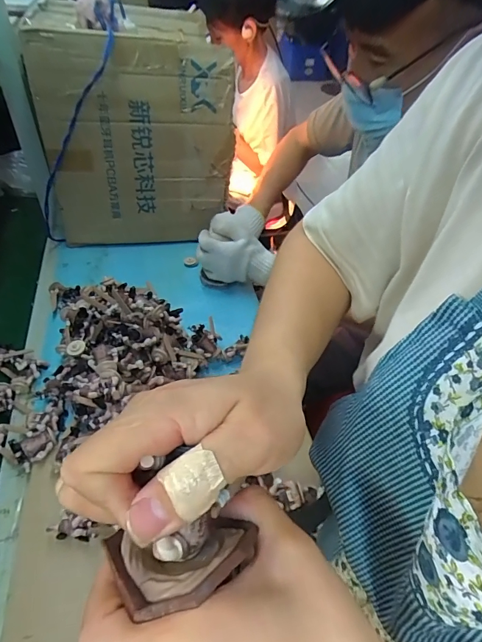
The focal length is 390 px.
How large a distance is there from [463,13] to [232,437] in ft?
1.692

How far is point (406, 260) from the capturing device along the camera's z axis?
0.262 metres

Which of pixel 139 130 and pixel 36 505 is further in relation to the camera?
pixel 139 130

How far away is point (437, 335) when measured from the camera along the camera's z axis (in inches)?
7.88

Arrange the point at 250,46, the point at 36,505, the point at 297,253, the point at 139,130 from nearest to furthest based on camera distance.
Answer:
the point at 297,253 < the point at 36,505 < the point at 139,130 < the point at 250,46

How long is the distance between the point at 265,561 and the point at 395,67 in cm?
51.0

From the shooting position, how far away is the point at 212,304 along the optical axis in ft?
2.609

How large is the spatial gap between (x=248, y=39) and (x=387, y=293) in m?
1.239

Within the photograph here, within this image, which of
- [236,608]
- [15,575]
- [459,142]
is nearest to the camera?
[236,608]

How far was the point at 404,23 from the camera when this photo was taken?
0.414m

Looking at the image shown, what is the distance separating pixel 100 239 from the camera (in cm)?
89.0

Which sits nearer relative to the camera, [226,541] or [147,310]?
[226,541]

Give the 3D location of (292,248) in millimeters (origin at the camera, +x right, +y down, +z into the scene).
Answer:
(46, -65, 349)

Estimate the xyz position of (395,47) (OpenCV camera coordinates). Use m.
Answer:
(0.168, -0.299, 0.425)

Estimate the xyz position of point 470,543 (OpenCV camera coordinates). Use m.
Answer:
(0.076, 0.074, 0.130)

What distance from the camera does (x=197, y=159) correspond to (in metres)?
0.813

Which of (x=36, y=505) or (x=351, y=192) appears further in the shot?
(x=36, y=505)

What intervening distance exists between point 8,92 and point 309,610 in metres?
0.932

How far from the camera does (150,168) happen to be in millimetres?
802

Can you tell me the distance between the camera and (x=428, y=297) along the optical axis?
0.742 ft

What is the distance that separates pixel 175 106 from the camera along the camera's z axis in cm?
75.7

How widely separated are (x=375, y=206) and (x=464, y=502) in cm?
19.5

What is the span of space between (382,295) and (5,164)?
3.274 feet
